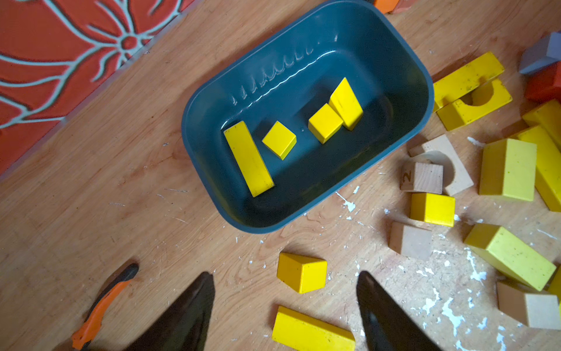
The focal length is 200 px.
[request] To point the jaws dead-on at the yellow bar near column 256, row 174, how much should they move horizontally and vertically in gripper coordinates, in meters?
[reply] It's 0.034 m to the left and 0.027 m down in the gripper's frame.
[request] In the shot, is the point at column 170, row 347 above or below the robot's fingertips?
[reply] The point at column 170, row 347 appears below the robot's fingertips in the shot.
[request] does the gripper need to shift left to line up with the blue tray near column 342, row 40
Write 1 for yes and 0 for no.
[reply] 0
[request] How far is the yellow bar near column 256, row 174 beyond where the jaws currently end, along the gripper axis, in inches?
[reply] It's 6.0 in.
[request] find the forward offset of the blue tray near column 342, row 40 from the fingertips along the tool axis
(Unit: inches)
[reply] Estimated 9.4 in.
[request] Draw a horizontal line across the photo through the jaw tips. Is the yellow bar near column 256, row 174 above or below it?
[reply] The yellow bar near column 256, row 174 appears above the jaw tips in the photo.
